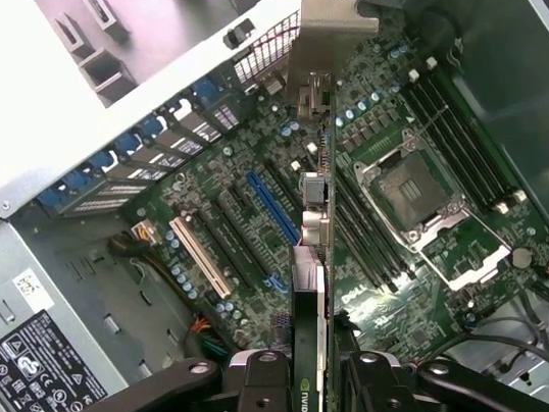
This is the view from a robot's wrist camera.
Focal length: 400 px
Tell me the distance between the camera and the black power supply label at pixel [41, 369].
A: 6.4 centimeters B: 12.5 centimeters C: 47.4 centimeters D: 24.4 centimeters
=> D
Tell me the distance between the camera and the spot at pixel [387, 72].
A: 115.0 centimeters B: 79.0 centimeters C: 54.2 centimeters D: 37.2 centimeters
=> D
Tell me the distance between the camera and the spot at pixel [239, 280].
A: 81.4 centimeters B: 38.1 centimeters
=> B
